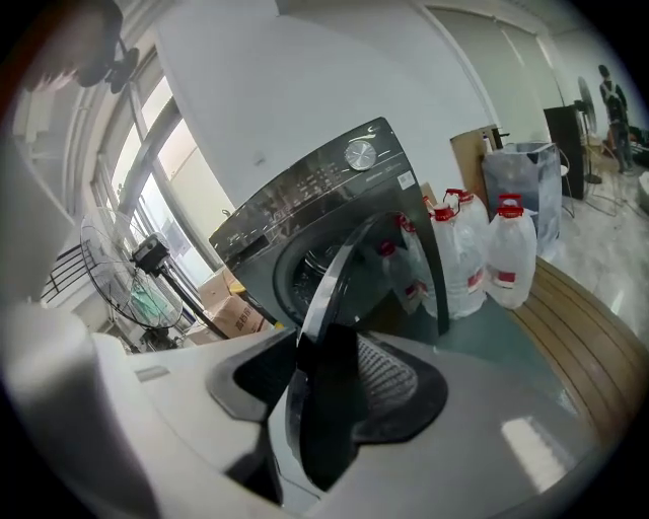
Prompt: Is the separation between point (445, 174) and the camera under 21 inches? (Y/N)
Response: N.

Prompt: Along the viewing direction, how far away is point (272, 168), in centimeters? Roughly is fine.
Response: Approximately 97 centimeters.

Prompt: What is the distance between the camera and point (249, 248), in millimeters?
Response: The depth is 403 millimeters.

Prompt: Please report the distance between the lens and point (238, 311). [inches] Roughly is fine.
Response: Approximately 48 inches.

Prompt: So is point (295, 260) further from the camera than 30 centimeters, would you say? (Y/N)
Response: Y.

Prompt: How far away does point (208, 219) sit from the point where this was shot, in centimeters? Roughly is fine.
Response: Depth: 144 centimeters.

